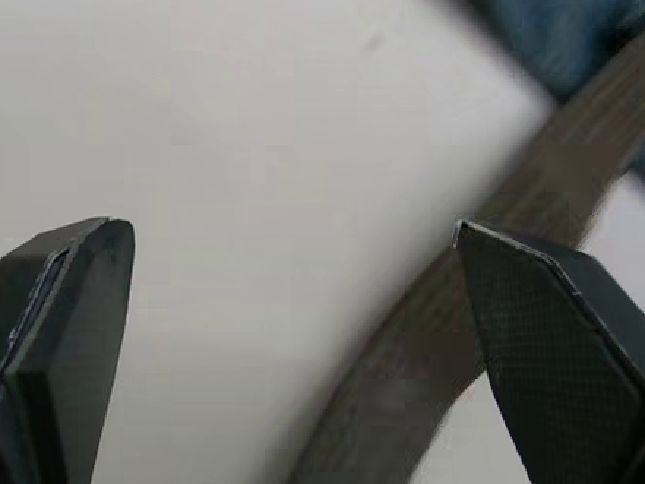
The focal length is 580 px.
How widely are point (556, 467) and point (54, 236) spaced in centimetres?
7.1

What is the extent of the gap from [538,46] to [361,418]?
0.537ft

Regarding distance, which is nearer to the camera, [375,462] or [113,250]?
[113,250]

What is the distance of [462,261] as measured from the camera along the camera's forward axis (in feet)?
0.334

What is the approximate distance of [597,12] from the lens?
0.258m

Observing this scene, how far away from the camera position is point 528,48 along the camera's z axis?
22.3 cm

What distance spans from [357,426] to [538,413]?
0.075m

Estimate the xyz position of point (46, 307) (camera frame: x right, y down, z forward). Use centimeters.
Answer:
(-3.1, 0.7, 6.1)

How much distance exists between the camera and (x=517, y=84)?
226 millimetres

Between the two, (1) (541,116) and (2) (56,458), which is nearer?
(2) (56,458)

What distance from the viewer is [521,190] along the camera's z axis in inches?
7.55

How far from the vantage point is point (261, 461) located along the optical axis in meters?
0.129

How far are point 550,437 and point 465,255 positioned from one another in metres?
0.035

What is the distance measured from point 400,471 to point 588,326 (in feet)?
0.305

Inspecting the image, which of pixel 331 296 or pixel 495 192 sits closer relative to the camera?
pixel 331 296

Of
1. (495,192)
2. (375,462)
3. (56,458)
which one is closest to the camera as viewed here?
(56,458)

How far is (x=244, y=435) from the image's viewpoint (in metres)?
0.128

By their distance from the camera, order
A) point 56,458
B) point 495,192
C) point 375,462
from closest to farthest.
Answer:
point 56,458 < point 375,462 < point 495,192

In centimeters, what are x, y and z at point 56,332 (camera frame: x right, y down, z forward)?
(-2.9, 1.0, 5.9)

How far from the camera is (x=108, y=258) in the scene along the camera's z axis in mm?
80

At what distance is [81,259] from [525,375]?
60 millimetres

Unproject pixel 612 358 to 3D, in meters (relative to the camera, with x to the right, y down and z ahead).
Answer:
(0.030, 0.012, 0.064)

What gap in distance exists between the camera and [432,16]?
0.210 meters
